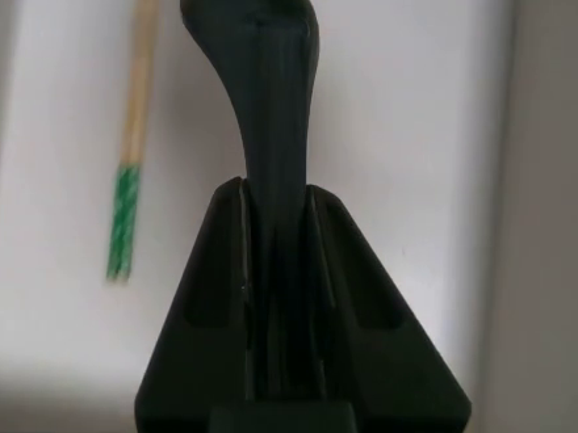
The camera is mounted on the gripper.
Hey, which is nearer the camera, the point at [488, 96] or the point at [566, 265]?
the point at [566, 265]

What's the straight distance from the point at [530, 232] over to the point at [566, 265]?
1.3 inches

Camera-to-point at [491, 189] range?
11.4 inches

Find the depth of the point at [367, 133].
11.4 inches

